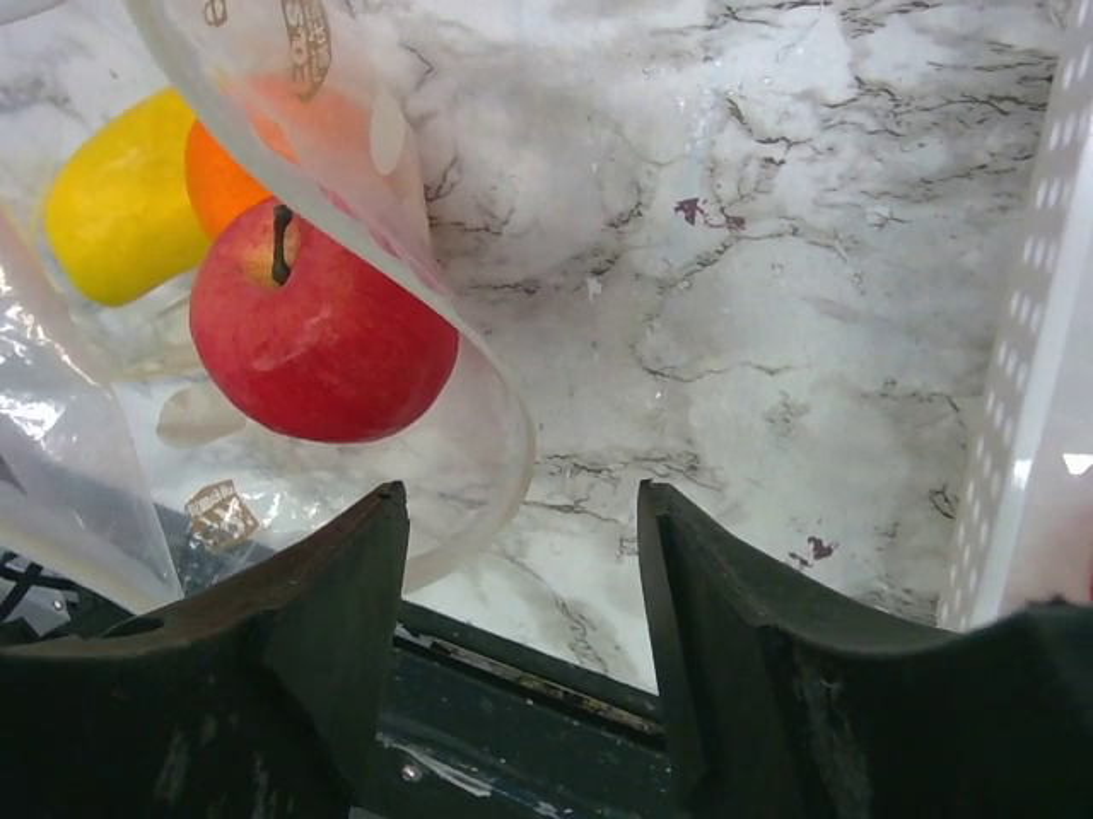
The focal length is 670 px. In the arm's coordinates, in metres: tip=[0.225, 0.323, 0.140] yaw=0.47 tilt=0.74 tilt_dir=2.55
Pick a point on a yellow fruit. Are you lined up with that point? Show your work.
Yellow fruit: pixel (123, 231)
Going straight down, the gripper lands at: (670, 390)
Error right in the picture: about -0.214 m
Error up in the picture: about 0.065 m
Picture right, in the arm's axes = (cos(yaw), sin(yaw)) = (cos(0.47), sin(0.47)) = (0.892, 0.453)
Picture up, in the arm's axes = (-sin(yaw), cos(yaw)) = (-0.453, 0.892)
Move = error right * picture right + error up * picture up = -0.214 * (0.892, 0.453) + 0.065 * (-0.453, 0.892) = (-0.220, -0.039) m
New position = tip + move = (0.225, 0.323) + (-0.220, -0.039) = (0.005, 0.284) m
Distance to move = sqrt((-0.220)^2 + (-0.039)^2) = 0.223 m
Lined up (within 0.02 m)? 0.223 >= 0.02, so no
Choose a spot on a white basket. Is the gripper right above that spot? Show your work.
White basket: pixel (1011, 521)
Going straight down, the gripper lands at: (670, 390)
Error right in the picture: about 0.101 m
Error up in the picture: about -0.007 m
Picture right, in the arm's axes = (cos(yaw), sin(yaw)) = (cos(0.47), sin(0.47)) = (0.892, 0.453)
Picture up, in the arm's axes = (-sin(yaw), cos(yaw)) = (-0.453, 0.892)
Move = error right * picture right + error up * picture up = 0.101 * (0.892, 0.453) + (-0.007) * (-0.453, 0.892) = (0.093, 0.040) m
New position = tip + move = (0.225, 0.323) + (0.093, 0.040) = (0.318, 0.363) m
Distance to move = sqrt(0.093^2 + 0.040^2) = 0.101 m
Lined up (within 0.02 m)? 0.101 >= 0.02, so no
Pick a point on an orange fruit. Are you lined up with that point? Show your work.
Orange fruit: pixel (222, 188)
Going straight down, the gripper lands at: (670, 390)
Error right in the picture: about -0.134 m
Error up in the picture: about 0.076 m
Picture right, in the arm's axes = (cos(yaw), sin(yaw)) = (cos(0.47), sin(0.47)) = (0.892, 0.453)
Picture up, in the arm's axes = (-sin(yaw), cos(yaw)) = (-0.453, 0.892)
Move = error right * picture right + error up * picture up = -0.134 * (0.892, 0.453) + 0.076 * (-0.453, 0.892) = (-0.154, 0.007) m
New position = tip + move = (0.225, 0.323) + (-0.154, 0.007) = (0.071, 0.330) m
Distance to move = sqrt((-0.154)^2 + 0.007^2) = 0.154 m
Lined up (within 0.02 m)? 0.154 >= 0.02, so no
